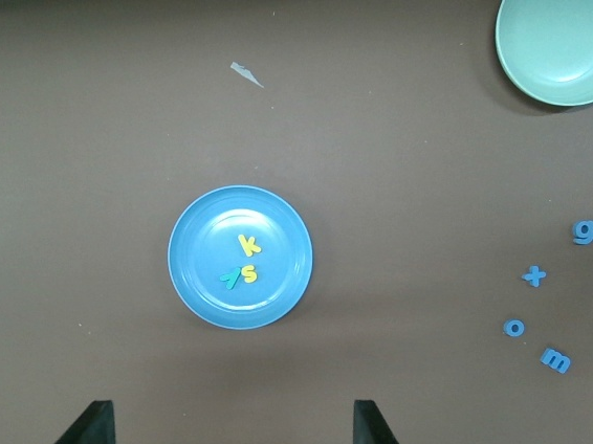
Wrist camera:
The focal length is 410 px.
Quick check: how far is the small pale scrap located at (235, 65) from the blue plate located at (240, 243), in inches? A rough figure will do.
10
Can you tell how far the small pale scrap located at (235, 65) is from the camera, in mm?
560
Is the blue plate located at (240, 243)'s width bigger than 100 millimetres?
yes
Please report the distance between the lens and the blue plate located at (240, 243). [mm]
568
